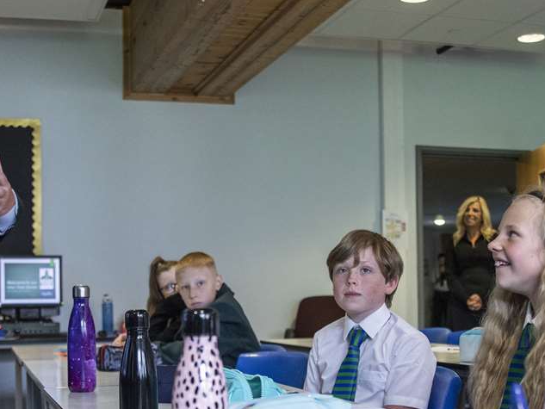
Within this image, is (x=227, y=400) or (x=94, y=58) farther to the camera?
(x=94, y=58)

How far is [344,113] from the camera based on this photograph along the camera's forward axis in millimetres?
7011

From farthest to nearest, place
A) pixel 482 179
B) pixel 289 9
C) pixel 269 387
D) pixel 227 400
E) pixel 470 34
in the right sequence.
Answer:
pixel 482 179
pixel 470 34
pixel 289 9
pixel 269 387
pixel 227 400

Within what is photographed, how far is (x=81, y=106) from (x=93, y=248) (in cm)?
99

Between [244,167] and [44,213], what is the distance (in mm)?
1470

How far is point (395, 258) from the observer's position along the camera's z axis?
2431mm

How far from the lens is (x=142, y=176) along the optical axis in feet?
21.2

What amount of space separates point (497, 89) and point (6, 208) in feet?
19.2

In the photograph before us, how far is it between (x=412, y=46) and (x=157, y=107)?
2061 millimetres

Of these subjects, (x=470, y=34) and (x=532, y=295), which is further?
(x=470, y=34)

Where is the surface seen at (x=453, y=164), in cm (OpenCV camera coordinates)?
(200, -44, 1026)

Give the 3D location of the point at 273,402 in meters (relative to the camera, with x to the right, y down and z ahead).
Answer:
(0.00, 0.26, 1.20)

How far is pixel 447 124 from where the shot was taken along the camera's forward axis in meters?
7.26

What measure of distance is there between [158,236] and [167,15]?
181 centimetres

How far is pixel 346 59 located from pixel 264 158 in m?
1.03

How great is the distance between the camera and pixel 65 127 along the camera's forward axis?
6.35m

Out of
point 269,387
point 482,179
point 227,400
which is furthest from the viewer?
point 482,179

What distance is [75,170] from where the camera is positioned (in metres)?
6.35

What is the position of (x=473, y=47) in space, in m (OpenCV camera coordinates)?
(1.56, -1.21, 7.31)

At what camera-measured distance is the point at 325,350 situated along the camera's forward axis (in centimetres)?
248

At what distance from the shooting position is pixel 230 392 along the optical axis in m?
1.52

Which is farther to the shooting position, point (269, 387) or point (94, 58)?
point (94, 58)

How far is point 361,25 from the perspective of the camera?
6175 mm
